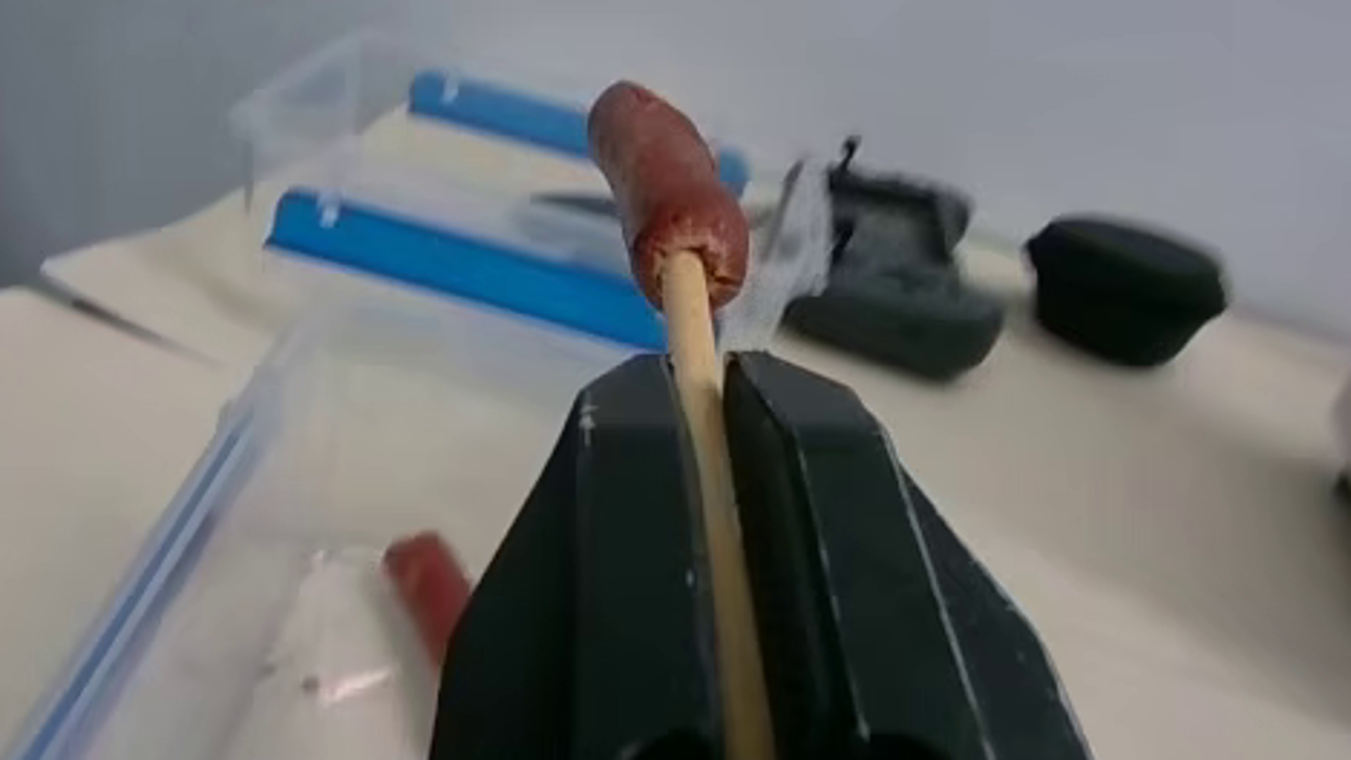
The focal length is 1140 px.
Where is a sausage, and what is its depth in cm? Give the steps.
Pixel: (675, 205)
Edges: (621, 211), (719, 177)
Span in pixels = sqrt((719 - 621)**2 + (211 - 177)**2) = 104 px
True span ~ 1.2 cm
Distance from the camera = focal length * true span / span in pixels = 1140 * 1.2 / 104 = 13.2 cm
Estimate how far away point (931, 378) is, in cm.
47.7
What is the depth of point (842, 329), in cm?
48.4
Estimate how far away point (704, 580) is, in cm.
6.5
